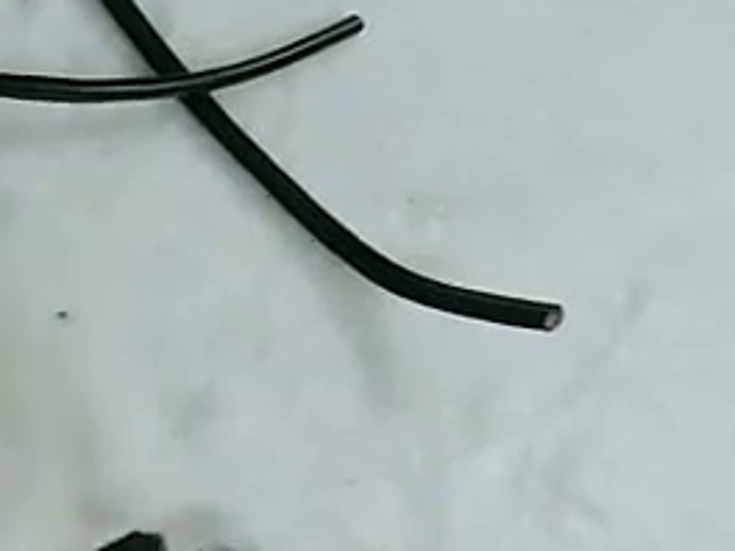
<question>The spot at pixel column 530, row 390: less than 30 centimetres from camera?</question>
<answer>Yes</answer>
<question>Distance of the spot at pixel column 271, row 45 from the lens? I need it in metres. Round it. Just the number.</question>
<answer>0.22</answer>
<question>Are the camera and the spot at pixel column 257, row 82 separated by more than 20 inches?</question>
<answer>No</answer>
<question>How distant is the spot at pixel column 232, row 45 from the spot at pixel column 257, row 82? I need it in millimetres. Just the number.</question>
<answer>8</answer>
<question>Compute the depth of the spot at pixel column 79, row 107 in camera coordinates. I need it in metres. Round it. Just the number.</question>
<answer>0.21</answer>
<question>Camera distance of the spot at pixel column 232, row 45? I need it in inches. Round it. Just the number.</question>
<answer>9</answer>
